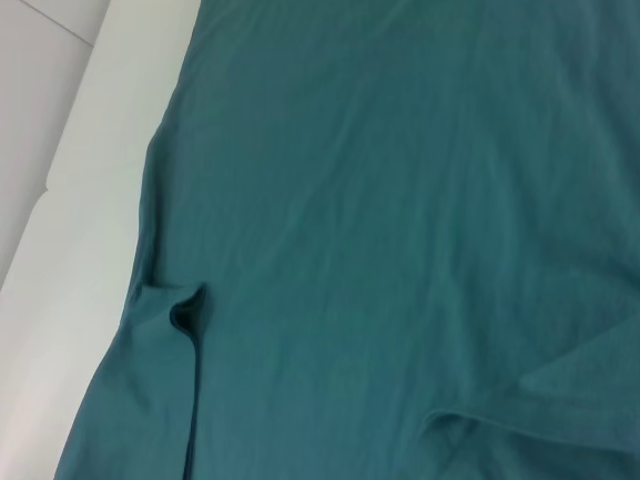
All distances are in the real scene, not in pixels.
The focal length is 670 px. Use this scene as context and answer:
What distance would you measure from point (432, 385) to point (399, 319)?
0.145 feet

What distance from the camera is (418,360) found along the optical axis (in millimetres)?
350

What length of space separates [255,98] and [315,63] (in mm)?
69

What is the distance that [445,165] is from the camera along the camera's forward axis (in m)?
0.393

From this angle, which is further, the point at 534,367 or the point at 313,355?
the point at 313,355

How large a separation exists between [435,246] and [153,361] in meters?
0.248

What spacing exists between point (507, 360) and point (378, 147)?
179 millimetres

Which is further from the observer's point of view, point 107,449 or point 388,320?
point 107,449

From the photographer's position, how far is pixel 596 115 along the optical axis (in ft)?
1.103

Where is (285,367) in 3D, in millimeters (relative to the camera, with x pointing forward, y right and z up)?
(417, -21, -79)

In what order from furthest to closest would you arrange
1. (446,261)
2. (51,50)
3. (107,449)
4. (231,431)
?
(51,50), (107,449), (231,431), (446,261)

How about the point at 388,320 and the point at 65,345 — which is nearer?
the point at 388,320

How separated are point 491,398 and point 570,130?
141 millimetres

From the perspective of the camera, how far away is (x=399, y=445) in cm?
33.8

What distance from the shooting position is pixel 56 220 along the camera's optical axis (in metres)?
0.785

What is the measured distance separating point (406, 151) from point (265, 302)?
5.44 inches

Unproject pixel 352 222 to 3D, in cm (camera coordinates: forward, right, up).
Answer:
(42.9, 2.1, 1.1)

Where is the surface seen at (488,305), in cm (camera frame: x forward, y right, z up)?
(33.4, 8.4, -3.3)

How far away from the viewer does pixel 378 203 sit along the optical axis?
1.375 ft

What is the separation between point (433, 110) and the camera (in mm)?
420

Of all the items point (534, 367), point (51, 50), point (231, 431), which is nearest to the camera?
point (534, 367)

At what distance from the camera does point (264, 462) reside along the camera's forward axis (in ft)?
1.306

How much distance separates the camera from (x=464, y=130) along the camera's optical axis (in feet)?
1.295
